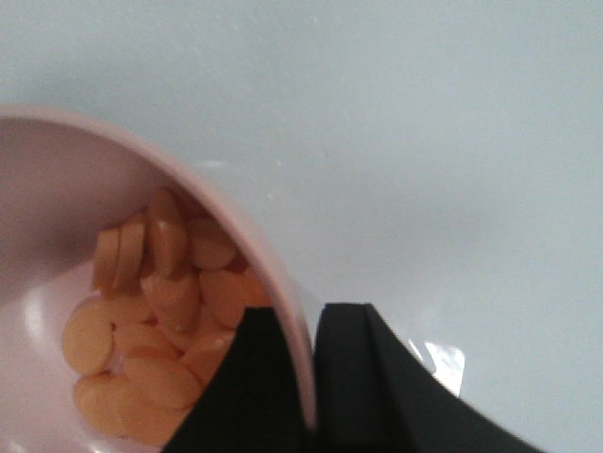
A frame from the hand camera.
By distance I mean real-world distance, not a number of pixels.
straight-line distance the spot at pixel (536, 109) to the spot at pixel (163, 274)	14.5 centimeters
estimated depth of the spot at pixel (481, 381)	17.7 centimeters
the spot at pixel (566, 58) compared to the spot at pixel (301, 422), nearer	the spot at pixel (301, 422)
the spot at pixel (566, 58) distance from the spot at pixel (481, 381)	12.3 centimeters
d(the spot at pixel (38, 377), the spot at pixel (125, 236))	5.8 centimeters
